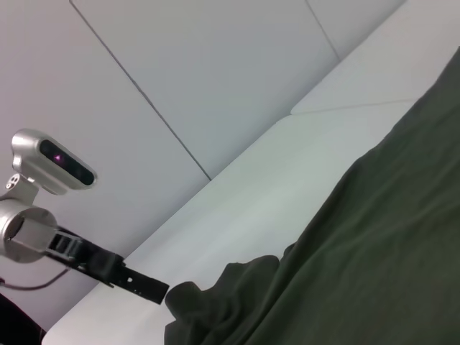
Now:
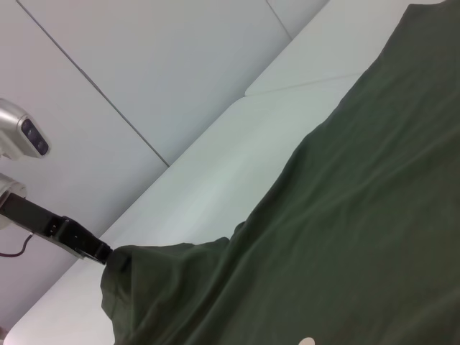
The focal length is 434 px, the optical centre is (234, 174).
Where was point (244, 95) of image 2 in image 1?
[290, 113]
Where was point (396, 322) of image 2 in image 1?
out of view
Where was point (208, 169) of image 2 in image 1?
[252, 186]
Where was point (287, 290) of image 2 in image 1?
[336, 318]
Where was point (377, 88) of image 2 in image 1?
[434, 116]
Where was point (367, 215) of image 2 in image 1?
[424, 247]
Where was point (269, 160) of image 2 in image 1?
[317, 181]
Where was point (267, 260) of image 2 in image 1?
[315, 284]
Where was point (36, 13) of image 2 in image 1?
[96, 25]
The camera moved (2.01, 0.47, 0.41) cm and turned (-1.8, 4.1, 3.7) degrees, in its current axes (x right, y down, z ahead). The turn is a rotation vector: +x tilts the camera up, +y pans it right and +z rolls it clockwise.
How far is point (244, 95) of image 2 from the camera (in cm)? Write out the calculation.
Same point in image 1: (290, 113)
Lens distortion: small
Without the rotation = (290, 113) rotated by (1.8, -4.1, -3.7) degrees = (254, 97)
Parallax in x = 254 - 244 = 10 px
Pixels from centre = 254 - 234 = 20 px
Depth = (focal length * move right - pixels from centre * move ahead) / parallax = (434 * 2.01 - 20 * 0.41) / 10 = (872.34 - 8.2) / 10 = 864.14 / 10 = 86.4 cm
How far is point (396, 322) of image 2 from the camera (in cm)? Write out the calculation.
Same point in image 1: out of view, so can't triangulate
Depth by eye ~ 26.8 cm
